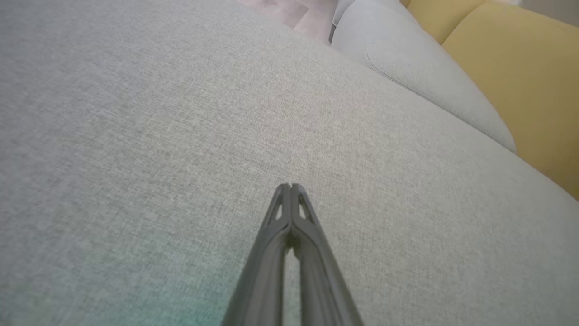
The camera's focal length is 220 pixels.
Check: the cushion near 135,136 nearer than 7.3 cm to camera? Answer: Nope.
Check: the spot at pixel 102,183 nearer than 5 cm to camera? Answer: Nope.
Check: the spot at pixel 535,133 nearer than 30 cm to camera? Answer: Nope.
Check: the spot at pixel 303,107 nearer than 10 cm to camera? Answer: Nope.
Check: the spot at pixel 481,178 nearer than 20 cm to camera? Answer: Nope.
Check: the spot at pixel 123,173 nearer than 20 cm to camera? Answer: Yep.
